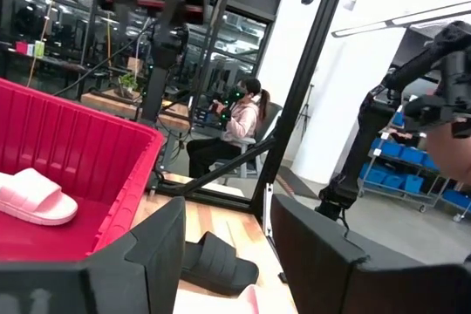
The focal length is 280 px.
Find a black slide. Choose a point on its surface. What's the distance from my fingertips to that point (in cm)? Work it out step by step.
Where the fingertips would meet: at (231, 209), depth ≈ 11.0 cm
Black slide: at (217, 271), depth ≈ 48.7 cm
Forward = object depth − fingertip depth = 48.7 − 11.0 = 37.7 cm
Right of the fingertips ≈ 1.1 cm
Down from the fingertips ≈ 17.4 cm
Straight-line distance = √(forward² + right² + down²) = √(37.7² + 1.1² + 17.4²) = 41.5 cm
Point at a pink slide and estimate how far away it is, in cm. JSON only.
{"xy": [22, 194], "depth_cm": 50.0}
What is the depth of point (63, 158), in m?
0.613
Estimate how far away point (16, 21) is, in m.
4.251
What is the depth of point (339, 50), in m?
4.667
